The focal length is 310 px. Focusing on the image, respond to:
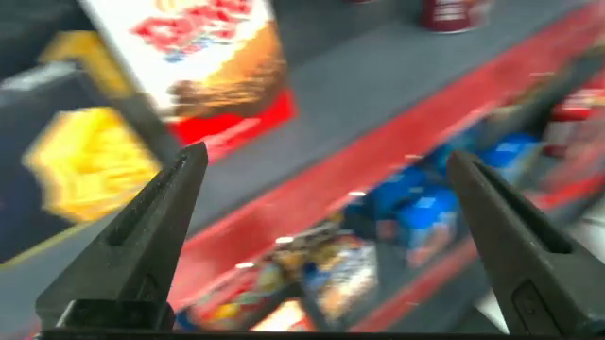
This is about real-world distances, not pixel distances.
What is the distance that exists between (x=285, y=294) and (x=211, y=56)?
49.9 cm

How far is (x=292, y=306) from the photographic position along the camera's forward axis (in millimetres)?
511

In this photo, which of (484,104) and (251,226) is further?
(484,104)

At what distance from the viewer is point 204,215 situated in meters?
0.23

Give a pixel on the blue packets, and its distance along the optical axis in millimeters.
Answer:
[426,208], 549 millimeters

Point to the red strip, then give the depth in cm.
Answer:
[397,161], 26.6 cm

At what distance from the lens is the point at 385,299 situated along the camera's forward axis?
57.5 centimetres

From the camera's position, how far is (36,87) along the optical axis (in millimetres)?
177

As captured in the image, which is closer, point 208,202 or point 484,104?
point 208,202

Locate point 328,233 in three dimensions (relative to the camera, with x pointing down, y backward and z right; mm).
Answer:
(97, -504, 40)

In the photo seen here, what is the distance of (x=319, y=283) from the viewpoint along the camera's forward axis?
1.492 feet

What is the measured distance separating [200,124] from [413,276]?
0.52m

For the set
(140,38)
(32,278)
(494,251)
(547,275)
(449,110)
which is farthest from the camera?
(449,110)

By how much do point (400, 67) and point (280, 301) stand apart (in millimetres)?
471

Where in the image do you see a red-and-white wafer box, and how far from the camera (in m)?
[209, 57], 0.212 m

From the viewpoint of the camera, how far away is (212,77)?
0.725 feet

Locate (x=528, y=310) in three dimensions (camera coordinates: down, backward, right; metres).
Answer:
(0.034, -0.078, 0.057)

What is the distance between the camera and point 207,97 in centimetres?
22.7

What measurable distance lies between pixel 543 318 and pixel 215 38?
217 millimetres

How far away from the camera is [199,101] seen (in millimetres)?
225
